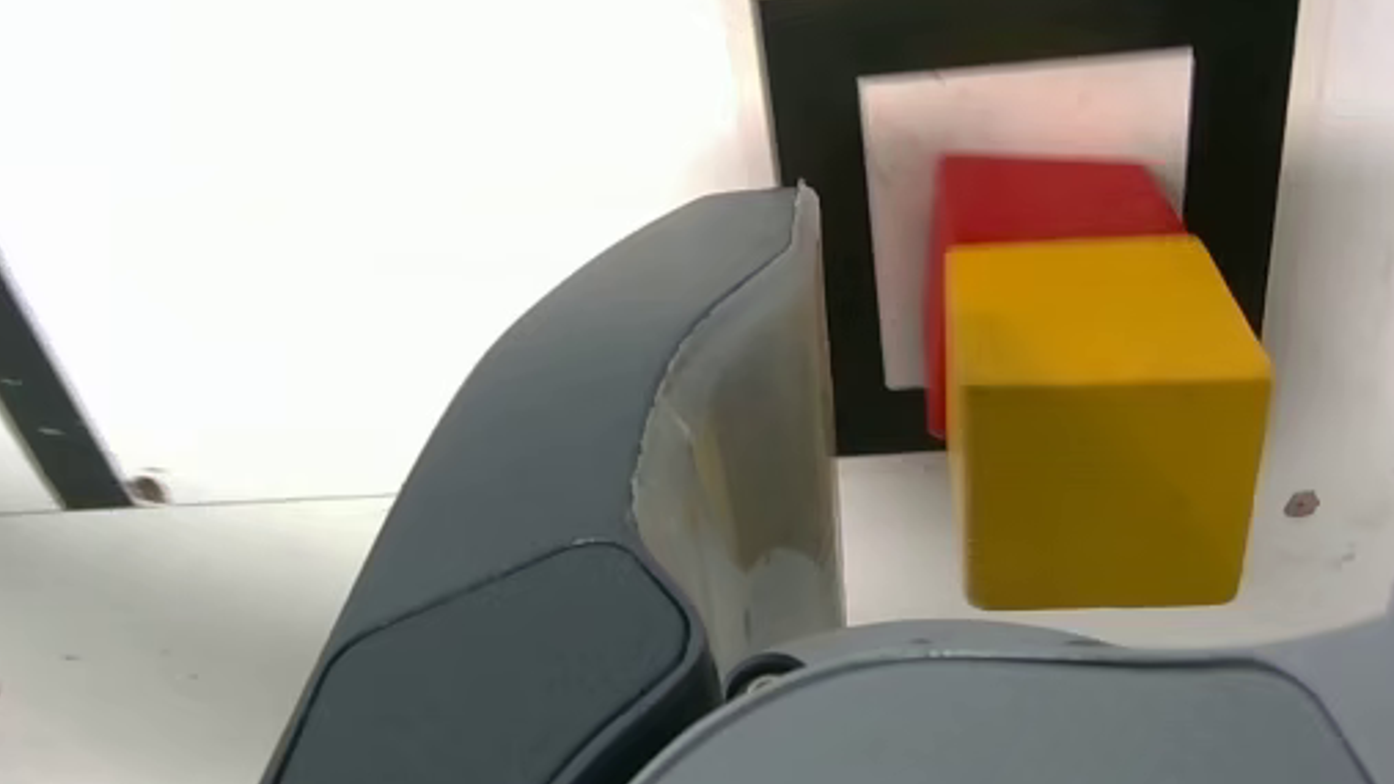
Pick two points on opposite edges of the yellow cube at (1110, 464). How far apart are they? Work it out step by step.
Physical size ≈ 5.7 cm
Opposite edges: (1105, 236), (1114, 607)
Size in pixels = sqrt((1114 - 1105)^2 + (607 - 236)^2) = 371 px
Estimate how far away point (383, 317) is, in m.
0.232
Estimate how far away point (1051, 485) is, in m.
0.148
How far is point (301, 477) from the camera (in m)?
0.256
